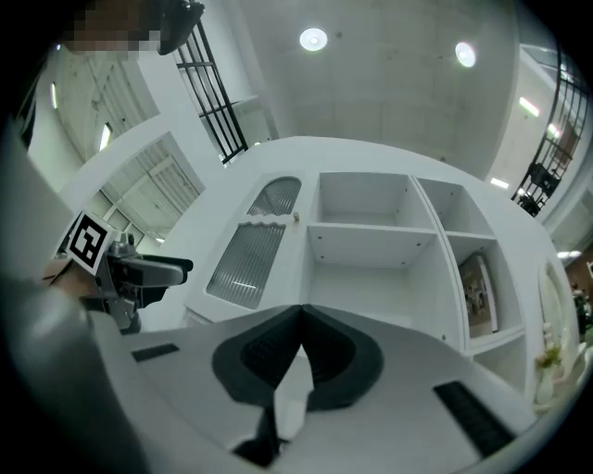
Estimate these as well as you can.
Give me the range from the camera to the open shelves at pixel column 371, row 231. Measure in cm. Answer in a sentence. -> From the viewpoint of this photo, the open shelves at pixel column 371, row 231 are 37.2 centimeters away.
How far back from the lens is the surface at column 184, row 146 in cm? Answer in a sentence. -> Along the camera's viewing axis, the surface at column 184, row 146 is 108.5 centimeters out.
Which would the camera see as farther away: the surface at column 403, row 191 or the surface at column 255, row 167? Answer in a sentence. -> Comparing the surface at column 403, row 191 with the surface at column 255, row 167, the object at greater depth is the surface at column 255, row 167.
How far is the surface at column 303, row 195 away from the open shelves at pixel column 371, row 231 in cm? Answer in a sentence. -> Going straight from the surface at column 303, row 195 to the open shelves at pixel column 371, row 231 covers 25.4 centimeters.
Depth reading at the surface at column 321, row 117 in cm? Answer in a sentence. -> The camera sees the surface at column 321, row 117 at a depth of 368.9 centimeters.
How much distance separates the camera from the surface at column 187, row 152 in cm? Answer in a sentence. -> The distance from the camera to the surface at column 187, row 152 comes out to 113.5 centimeters.
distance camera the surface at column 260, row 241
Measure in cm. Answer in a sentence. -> The distance between the lens and the surface at column 260, row 241 is 39.5 centimeters.
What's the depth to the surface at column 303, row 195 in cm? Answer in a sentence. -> Looking through the camera, the surface at column 303, row 195 is about 48.1 centimeters away.
